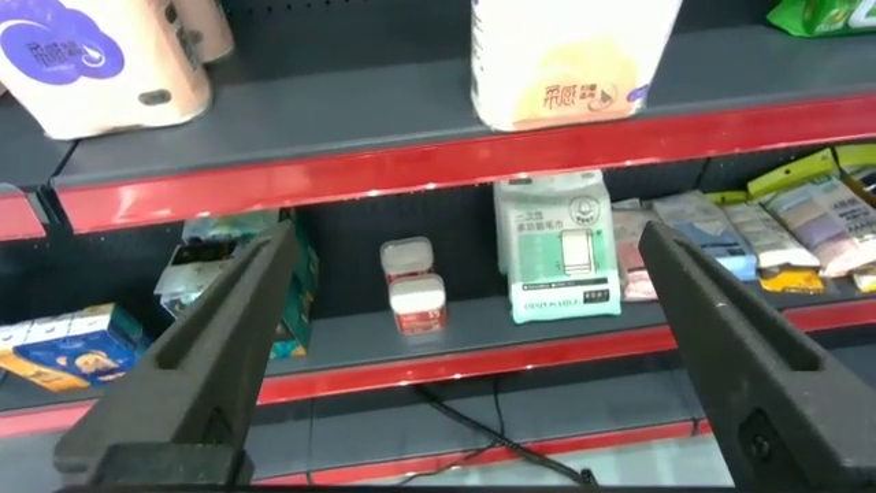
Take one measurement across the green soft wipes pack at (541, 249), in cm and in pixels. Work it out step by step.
True size: about 17.6 cm
Edges: (503, 254), (613, 241)
Apparent size = sqrt((613 - 503)^2 + (254 - 241)^2) = 111 px
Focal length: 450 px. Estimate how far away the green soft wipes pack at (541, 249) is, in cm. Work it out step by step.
Distance from the camera = focal length * true size / apparent size = 450 * 17.6 / 111 = 71.4 cm
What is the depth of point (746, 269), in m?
0.735
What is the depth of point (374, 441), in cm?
91.8
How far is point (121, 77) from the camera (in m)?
0.384
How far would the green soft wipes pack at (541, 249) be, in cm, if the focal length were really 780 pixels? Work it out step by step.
Distance from the camera = focal length * true size / apparent size = 780 * 17.6 / 111 = 123.7 cm
